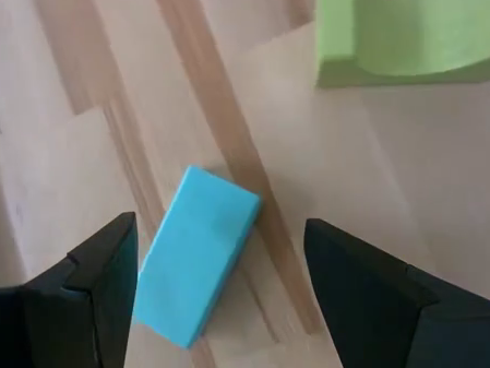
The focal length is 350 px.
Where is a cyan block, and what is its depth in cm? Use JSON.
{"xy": [212, 213], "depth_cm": 12.8}
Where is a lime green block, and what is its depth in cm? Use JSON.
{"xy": [444, 35], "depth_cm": 11.5}
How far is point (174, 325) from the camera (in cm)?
12.7
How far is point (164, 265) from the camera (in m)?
0.13
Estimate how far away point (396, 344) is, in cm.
6.2
